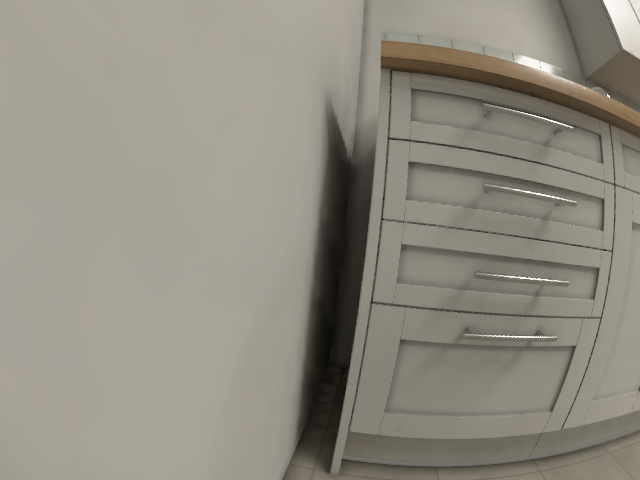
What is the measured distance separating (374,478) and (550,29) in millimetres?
1970

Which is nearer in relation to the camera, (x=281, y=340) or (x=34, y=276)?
(x=34, y=276)

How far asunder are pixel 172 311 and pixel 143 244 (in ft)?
0.162

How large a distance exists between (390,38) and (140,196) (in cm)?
128.7

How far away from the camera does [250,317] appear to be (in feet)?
0.908

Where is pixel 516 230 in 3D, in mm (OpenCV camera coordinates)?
(351, -17, 429)

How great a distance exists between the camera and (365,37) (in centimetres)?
102.9

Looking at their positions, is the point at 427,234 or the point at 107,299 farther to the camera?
the point at 427,234

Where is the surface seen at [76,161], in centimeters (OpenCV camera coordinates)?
(-9.5, -3.1, 8.0)

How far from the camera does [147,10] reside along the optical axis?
0.293ft

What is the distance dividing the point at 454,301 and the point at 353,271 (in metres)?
0.623

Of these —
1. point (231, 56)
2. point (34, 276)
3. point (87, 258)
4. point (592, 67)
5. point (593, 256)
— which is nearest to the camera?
point (34, 276)

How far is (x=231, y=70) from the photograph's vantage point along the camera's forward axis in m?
0.179

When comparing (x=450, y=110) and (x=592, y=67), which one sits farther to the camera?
(x=592, y=67)

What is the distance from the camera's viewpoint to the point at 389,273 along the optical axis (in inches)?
18.70

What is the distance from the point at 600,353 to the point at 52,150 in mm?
839

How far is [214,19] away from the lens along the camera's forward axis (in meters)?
0.141

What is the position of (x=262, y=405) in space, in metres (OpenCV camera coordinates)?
(-0.076, 0.219, 0.331)

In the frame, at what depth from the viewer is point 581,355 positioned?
1.297 feet

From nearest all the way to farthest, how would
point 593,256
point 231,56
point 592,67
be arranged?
point 231,56 < point 593,256 < point 592,67

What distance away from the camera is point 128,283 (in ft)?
0.386

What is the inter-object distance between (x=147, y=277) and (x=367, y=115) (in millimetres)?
1078

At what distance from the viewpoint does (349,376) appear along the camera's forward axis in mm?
492
